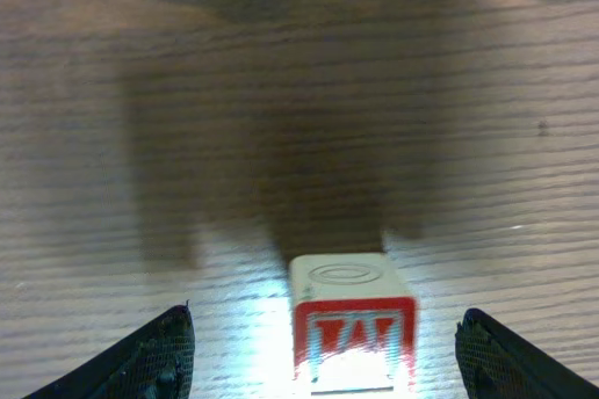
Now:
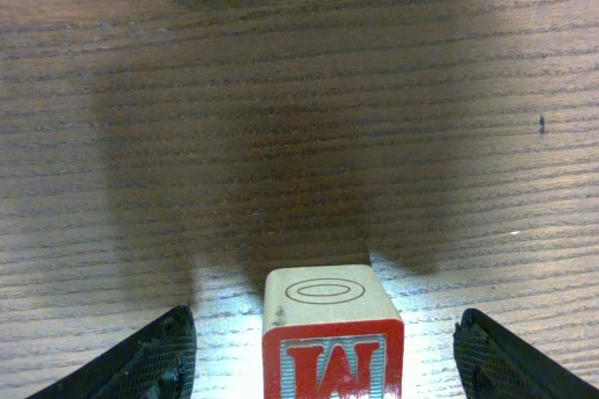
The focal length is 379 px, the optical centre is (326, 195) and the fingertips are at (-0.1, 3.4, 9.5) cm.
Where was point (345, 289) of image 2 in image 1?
[364, 272]
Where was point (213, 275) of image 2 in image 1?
[241, 260]
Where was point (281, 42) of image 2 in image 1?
[309, 51]
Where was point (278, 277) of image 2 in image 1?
[302, 262]
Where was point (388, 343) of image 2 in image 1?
[403, 319]
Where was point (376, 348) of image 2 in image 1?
[392, 323]
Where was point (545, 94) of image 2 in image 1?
[544, 101]
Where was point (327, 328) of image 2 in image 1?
[349, 304]
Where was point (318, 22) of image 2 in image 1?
[342, 34]
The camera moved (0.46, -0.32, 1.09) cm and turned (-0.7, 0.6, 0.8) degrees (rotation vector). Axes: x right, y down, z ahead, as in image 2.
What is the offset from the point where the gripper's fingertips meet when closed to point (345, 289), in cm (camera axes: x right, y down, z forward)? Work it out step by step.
Match in image 1: (364, 272)
Lens distortion: small
Corrected for the turn = (364, 272) rotated by (0.7, -0.6, -0.8) degrees = (361, 267)
Shift in y = 267 - 289 = -22 px
Pixels from centre = 267 - 195 = 72 px
Depth = (focal length * move down - pixels from centre * move ahead) / shift = (379 * (-0.32) - 72 * 1.09) / (-22) = (-121.28 - 78.48) / (-22) = -199.76 / (-22) = 9.1 cm
Right of the camera = (x - centre x) * depth / focal length = (345 - 326) * 9.1 / 379 = 0.5 cm
Down from the camera = (y - centre y) * depth / focal length = (289 - 195) * 9.1 / 379 = 2.3 cm
Offset = (right, down, depth) - fingertips = (0.5, 2.3, 9.1) - (-0.1, 3.4, 9.5) = (0.6, -1.1, -0.4) cm
If I closed now, would that point be between the fingertips? maybe
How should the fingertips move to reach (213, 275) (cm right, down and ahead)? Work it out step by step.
Match in image 1: (241, 260)
Lens distortion: small
Corrected for the turn = (241, 260) rotated by (0.7, -0.6, -0.8) degrees = (238, 257)
Shift in x = 238 - 213 = 25 px
Pixels from centre = 238 - 326 = -88 px
Depth = (focal length * move right - pixels from centre * move ahead) / shift = (379 * 0.46 - (-88) * 1.09) / 25 = (174.34 - (-95.92)) / 25 = 270.26 / 25 = 10.8 cm
Right of the camera = (x - centre x) * depth / focal length = (213 - 326) * 10.8 / 379 = -3.2 cm
Down from the camera = (y - centre y) * depth / focal length = (275 - 195) * 10.8 / 379 = 2.3 cm
Offset = (right, down, depth) - fingertips = (-3.2, 2.3, 10.8) - (-0.1, 3.4, 9.5) = (-3.1, -1.1, 1.3) cm
If I closed now, would that point be between the fingertips? no
